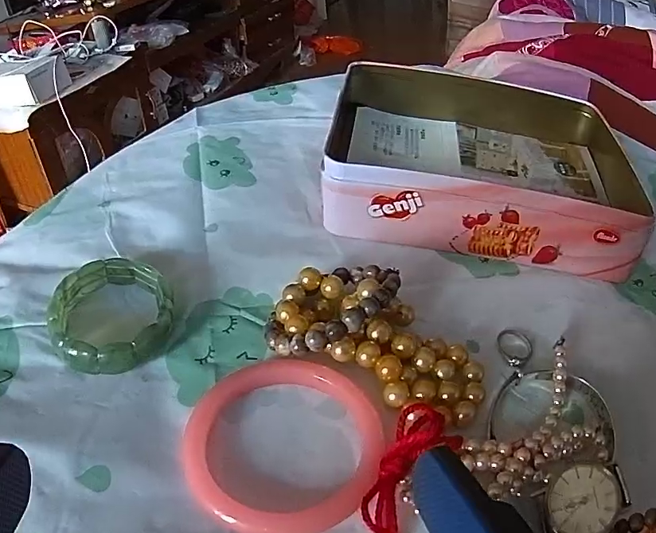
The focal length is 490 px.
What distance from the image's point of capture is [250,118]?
0.375m

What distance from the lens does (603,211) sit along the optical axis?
0.239m

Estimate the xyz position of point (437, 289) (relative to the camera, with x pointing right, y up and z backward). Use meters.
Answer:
(0.058, -0.012, -0.256)

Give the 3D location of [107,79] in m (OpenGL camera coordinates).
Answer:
(-0.549, 0.504, -1.122)

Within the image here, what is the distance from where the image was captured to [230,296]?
24.6 centimetres

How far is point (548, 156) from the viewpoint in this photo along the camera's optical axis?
36.2 centimetres

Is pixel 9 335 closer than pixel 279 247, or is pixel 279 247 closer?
pixel 9 335

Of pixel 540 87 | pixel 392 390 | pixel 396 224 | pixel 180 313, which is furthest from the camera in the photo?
pixel 540 87

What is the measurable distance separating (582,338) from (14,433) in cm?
27.8

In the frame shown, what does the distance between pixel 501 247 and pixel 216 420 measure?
182 mm

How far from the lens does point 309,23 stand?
259.0cm

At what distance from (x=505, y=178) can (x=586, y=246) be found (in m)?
0.095

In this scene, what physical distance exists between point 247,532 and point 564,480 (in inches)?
4.77

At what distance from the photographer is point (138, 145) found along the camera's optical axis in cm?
34.8

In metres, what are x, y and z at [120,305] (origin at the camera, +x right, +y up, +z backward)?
(-0.104, -0.019, -0.231)

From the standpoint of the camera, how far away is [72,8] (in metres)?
1.126

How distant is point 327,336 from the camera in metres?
0.202

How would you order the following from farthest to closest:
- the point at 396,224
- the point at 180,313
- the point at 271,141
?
the point at 271,141
the point at 396,224
the point at 180,313

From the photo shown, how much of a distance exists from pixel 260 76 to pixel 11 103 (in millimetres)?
1149

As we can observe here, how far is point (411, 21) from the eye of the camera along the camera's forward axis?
116.39 inches

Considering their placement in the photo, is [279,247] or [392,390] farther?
[279,247]

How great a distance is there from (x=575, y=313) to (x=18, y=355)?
29.1cm

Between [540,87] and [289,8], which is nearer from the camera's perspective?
[540,87]
